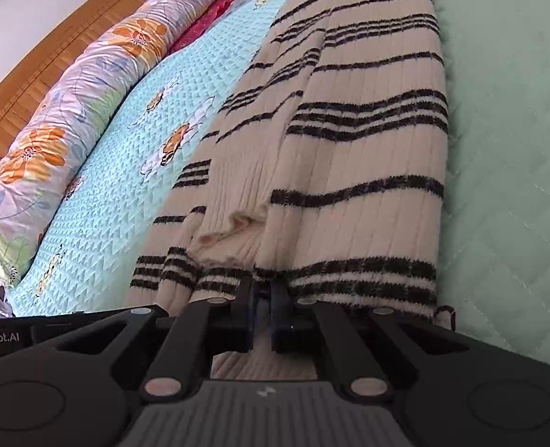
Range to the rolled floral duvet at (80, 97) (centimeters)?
86 centimeters
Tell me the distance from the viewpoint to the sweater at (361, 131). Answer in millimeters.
155 millimeters
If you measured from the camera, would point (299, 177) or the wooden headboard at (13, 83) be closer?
Point (299, 177)
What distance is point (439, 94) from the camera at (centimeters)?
14 centimeters
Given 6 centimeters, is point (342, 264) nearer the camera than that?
No
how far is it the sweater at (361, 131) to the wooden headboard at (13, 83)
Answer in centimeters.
149 centimeters
